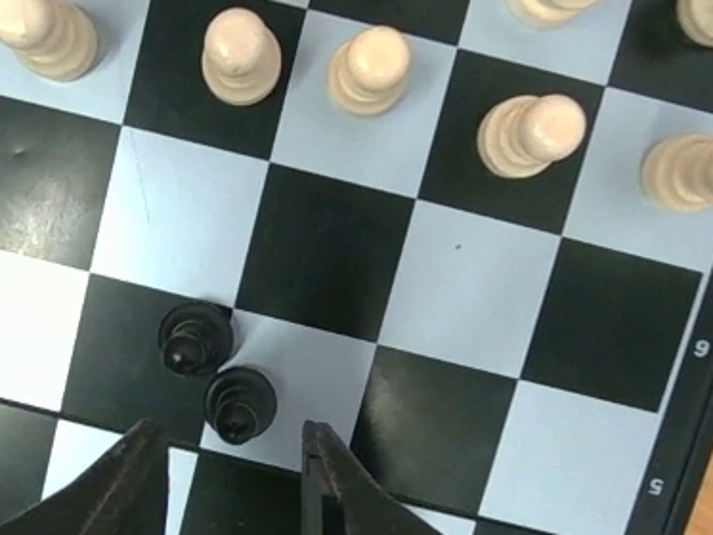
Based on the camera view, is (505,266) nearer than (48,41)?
No

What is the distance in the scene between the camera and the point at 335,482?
107 millimetres

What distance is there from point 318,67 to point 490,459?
9.1 cm

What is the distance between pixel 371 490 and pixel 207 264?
3.21 inches

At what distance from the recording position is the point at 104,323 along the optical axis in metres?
0.17

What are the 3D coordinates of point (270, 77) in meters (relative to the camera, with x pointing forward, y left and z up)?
(0.163, 0.017, 0.037)

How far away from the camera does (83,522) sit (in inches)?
3.56

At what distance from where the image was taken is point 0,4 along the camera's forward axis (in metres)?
0.14

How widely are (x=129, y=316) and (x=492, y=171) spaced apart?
0.270 feet

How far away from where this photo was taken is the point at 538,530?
184 mm

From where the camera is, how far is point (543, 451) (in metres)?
0.18

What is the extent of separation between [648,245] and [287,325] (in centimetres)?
7.8

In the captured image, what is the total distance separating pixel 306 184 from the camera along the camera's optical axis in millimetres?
174

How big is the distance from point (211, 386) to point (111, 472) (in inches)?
2.44

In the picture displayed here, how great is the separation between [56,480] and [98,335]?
0.113 ft

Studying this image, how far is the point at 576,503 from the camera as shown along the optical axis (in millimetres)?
184

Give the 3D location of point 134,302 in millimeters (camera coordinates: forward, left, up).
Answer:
(173, 48, -8)

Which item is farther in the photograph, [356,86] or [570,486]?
[570,486]

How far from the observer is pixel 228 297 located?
0.572 ft

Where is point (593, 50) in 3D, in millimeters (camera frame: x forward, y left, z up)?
(178, -48, 44)
